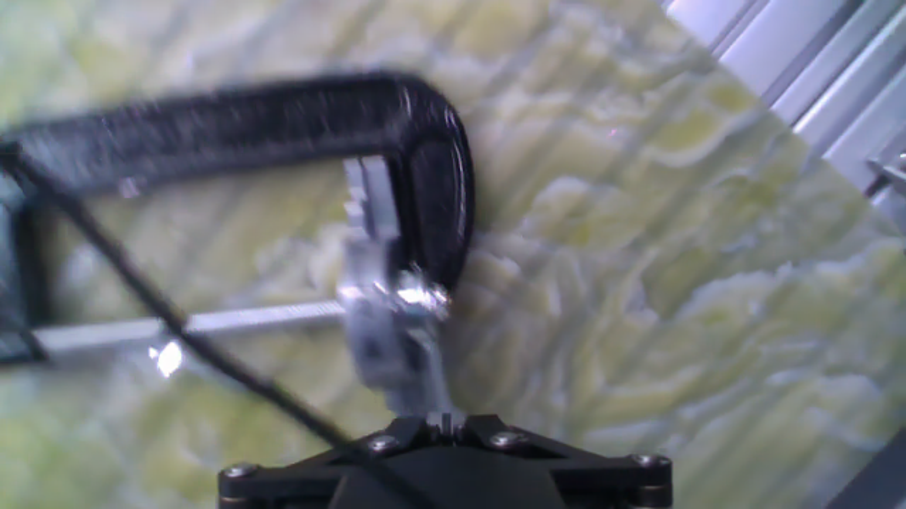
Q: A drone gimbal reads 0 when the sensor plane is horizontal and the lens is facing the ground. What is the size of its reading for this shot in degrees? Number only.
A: 10
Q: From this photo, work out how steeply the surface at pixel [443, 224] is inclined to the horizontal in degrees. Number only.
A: 5
